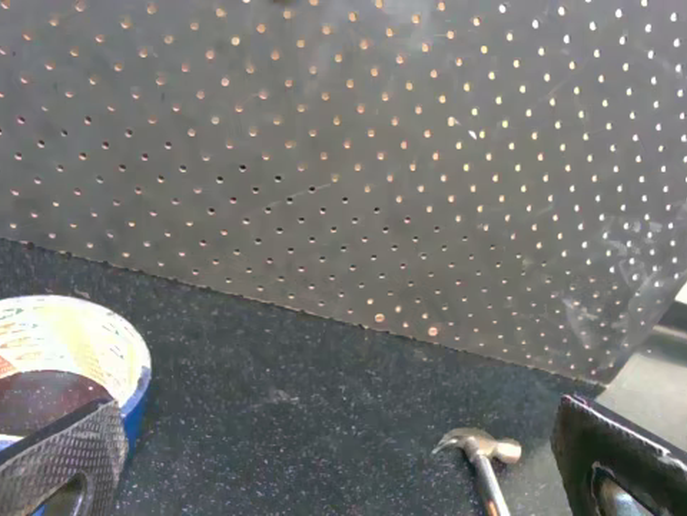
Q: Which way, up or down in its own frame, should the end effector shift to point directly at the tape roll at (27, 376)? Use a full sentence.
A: To aim directly at the tape roll at (27, 376), the end effector must shift, in its own frame, down.
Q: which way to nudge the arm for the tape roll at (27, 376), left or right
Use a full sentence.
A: Measured against the claw, the tape roll at (27, 376) lies left.
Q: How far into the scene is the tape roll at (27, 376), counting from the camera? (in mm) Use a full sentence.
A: The tape roll at (27, 376) is at a depth of 249 millimetres.
